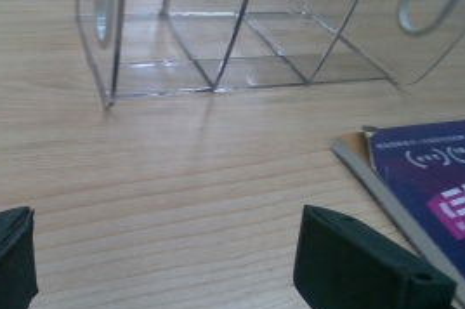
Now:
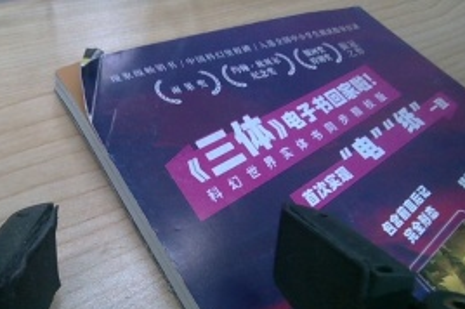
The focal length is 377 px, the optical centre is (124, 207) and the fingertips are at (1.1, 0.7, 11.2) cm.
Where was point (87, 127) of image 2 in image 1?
[369, 173]
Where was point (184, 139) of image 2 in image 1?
[434, 190]
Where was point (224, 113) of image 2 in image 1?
[456, 178]
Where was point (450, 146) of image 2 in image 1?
out of view
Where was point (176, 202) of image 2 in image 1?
[438, 226]
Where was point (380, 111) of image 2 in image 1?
out of view
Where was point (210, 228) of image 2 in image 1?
[464, 245]
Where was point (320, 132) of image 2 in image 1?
out of view
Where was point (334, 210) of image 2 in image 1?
out of view
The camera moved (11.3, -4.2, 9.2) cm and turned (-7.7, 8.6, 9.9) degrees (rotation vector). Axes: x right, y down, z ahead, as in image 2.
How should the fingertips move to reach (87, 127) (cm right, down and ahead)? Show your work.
Match in image 1: (369, 173)
Lens distortion: small
Without the rotation = (369, 173) rotated by (7.7, -8.6, -9.9) degrees = (288, 91)
Disparity in x = 288 - 87 = 201 px
Pixels from centre = 288 - 124 = 164 px
Depth = (focal length * move right - pixels from centre * move ahead) / disparity = (377 * 11.3 - 164 * 9.2) / 201 = (4260.1 - 1508.8) / 201 = 2751.3 / 201 = 13.7 cm
Right of the camera = (x - centre x) * depth / focal length = (87 - 124) * 13.7 / 377 = -1.3 cm
Down from the camera = (y - centre y) * depth / focal length = (127 - 207) * 13.7 / 377 = -2.9 cm
Offset = (right, down, depth) - fingertips = (-1.3, -2.9, 13.7) - (1.1, 0.7, 11.2) = (-2.4, -3.6, 2.5) cm
Between the fingers? no
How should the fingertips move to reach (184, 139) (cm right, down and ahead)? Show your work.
Match in image 1: (434, 190)
Lens distortion: small
Without the rotation = (434, 190) rotated by (7.7, -8.6, -9.9) degrees = (344, 98)
Disparity in x = 344 - 184 = 160 px
Pixels from centre = 344 - 124 = 220 px
Depth = (focal length * move right - pixels from centre * move ahead) / disparity = (377 * 11.3 - 220 * 9.2) / 160 = (4260.1 - 2024) / 160 = 2236.1 / 160 = 14.0 cm
Right of the camera = (x - centre x) * depth / focal length = (184 - 124) * 14.0 / 377 = 2.2 cm
Down from the camera = (y - centre y) * depth / focal length = (139 - 207) * 14.0 / 377 = -2.5 cm
Offset = (right, down, depth) - fingertips = (2.2, -2.5, 14.0) - (1.1, 0.7, 11.2) = (1.1, -3.2, 2.8) cm
Between the fingers? no
